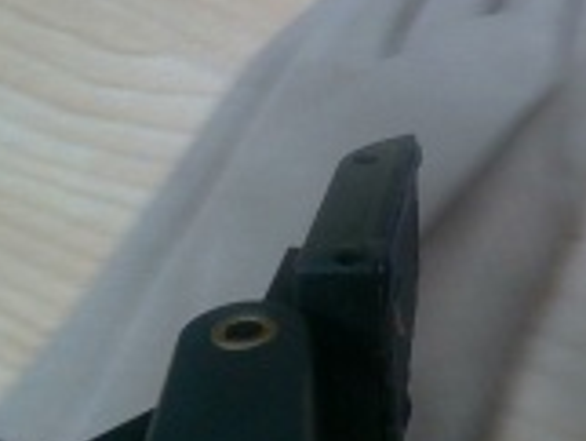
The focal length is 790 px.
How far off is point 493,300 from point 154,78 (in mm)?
99

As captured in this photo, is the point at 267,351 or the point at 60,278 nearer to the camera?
the point at 267,351

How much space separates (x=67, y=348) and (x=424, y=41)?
9.5cm

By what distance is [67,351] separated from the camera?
0.170 m

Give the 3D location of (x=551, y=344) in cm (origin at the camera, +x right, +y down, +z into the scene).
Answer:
(4.8, 2.3, 14.4)

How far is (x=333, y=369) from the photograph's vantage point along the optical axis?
7.8 cm

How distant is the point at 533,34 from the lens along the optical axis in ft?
0.525

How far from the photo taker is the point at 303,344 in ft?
0.237

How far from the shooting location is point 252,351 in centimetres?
7.2

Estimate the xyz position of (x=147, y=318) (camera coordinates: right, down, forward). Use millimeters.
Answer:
(-27, 19, 166)

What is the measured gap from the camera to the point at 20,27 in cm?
21.5

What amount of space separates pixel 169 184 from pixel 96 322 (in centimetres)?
3.3

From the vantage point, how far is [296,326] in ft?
0.245

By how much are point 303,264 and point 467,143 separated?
8.4cm

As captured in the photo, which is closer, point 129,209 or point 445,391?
point 445,391

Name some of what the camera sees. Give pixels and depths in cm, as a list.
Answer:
- glove [416,78]: 16.2 cm

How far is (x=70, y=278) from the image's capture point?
17.7cm
